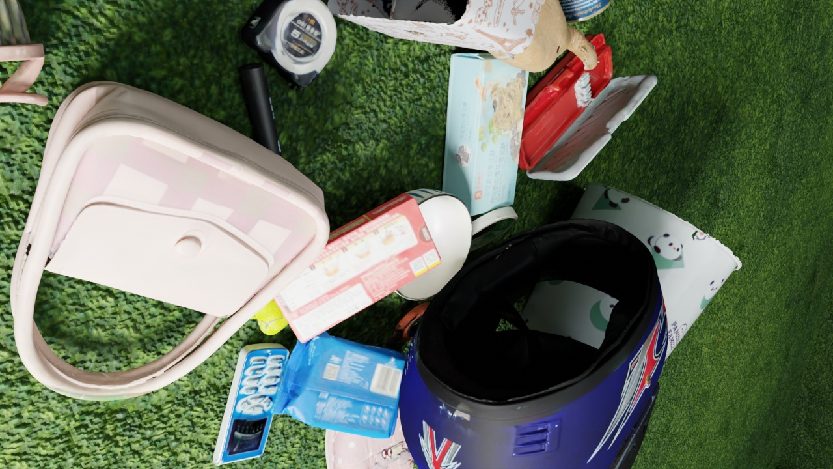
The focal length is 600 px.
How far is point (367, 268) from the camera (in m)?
0.53
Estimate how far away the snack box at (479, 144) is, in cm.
66.3
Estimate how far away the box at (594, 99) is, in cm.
73.2
